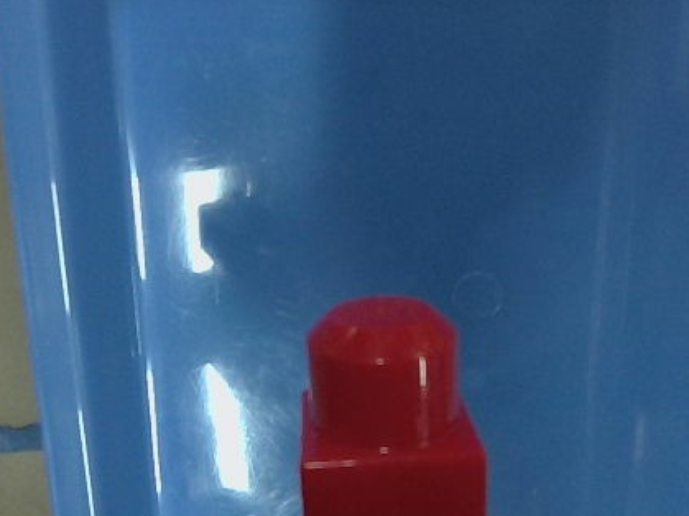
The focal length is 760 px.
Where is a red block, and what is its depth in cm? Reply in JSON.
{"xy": [393, 467], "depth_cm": 13.1}
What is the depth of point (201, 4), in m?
0.215
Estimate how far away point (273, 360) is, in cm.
24.6
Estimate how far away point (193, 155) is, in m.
0.226
